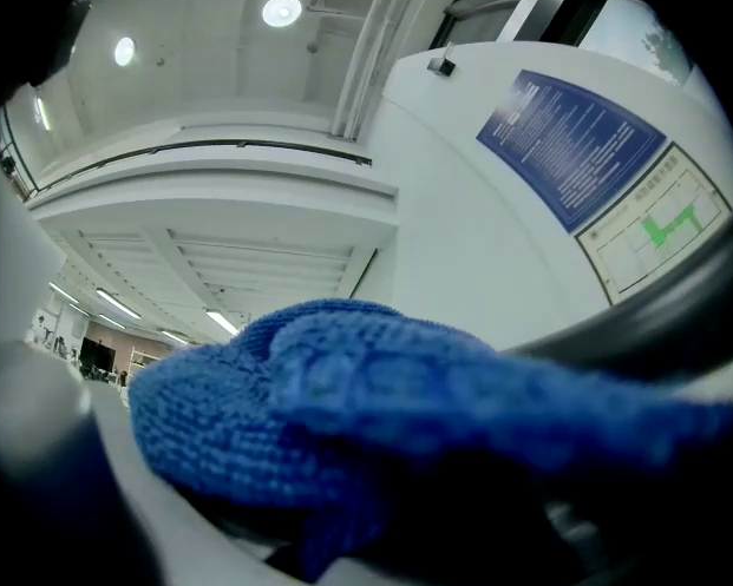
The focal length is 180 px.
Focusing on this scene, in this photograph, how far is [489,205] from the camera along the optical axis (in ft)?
1.408

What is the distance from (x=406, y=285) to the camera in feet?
2.896

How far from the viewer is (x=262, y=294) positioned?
6.893 feet

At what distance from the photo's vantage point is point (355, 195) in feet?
3.412

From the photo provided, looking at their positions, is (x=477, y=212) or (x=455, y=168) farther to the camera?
(x=455, y=168)

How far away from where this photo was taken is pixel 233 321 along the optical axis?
7.091 ft

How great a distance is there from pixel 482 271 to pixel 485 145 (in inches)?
15.93

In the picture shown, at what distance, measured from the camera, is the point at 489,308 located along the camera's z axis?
0.429 m

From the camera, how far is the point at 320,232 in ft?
3.406

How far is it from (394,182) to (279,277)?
4.896 feet

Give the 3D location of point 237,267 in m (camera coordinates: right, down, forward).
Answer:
(-1.339, -0.269, 1.605)

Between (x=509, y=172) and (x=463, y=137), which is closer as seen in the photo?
(x=509, y=172)

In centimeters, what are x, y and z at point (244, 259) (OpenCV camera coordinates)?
(-119.2, -32.3, 153.0)

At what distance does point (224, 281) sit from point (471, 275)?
2396 millimetres

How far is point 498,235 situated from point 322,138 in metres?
2.855

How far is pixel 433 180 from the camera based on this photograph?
689mm

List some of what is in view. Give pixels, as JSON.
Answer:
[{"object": "dark pole", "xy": [662, 317]}, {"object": "cloth", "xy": [364, 400]}]

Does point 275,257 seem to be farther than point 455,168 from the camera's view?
Yes
